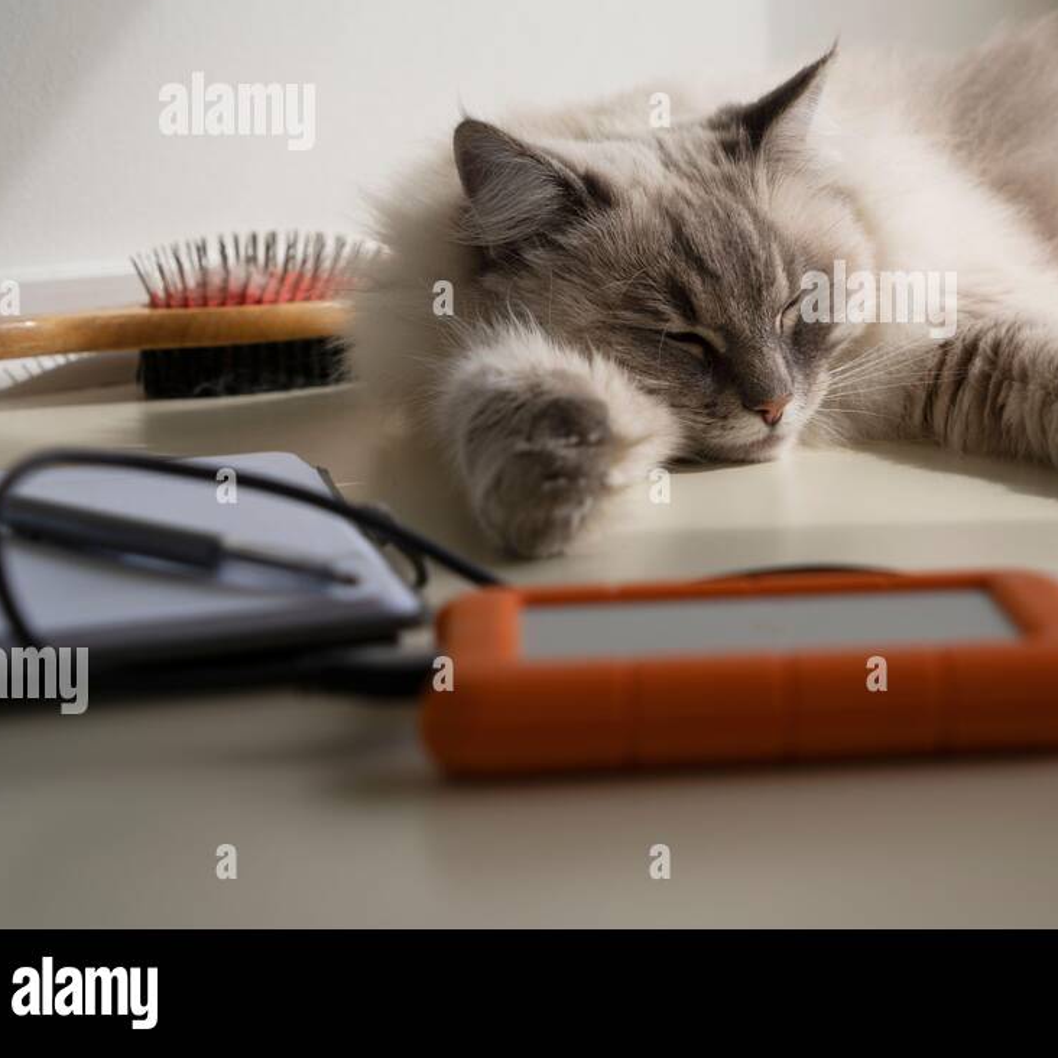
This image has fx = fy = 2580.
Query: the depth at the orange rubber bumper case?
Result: 50.1 centimetres
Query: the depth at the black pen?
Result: 55.8 centimetres
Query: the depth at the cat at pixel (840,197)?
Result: 84.0 centimetres
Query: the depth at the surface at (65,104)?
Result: 91.9 centimetres
